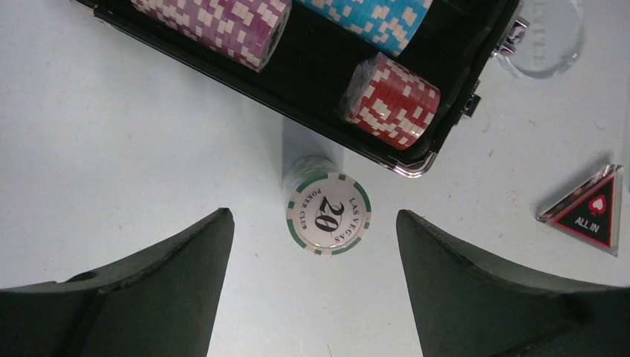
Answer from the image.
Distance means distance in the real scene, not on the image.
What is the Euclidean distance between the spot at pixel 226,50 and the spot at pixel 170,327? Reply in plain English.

In the real scene, the spot at pixel 226,50 and the spot at pixel 170,327 are separated by 5.0 in, point to point.

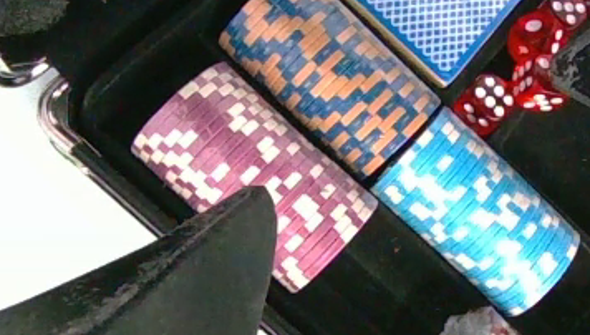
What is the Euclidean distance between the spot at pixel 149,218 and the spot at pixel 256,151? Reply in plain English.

In the real scene, the spot at pixel 149,218 and the spot at pixel 256,151 are separated by 1.4 in, point to point.

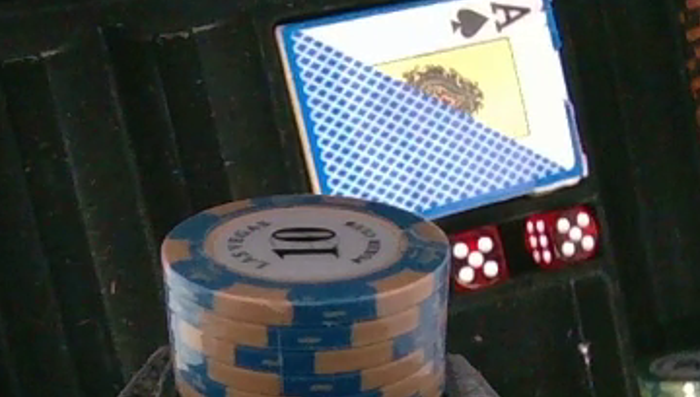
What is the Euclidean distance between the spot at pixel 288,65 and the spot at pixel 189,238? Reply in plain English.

In the real scene, the spot at pixel 288,65 and the spot at pixel 189,238 are separated by 5.3 in, point to point.

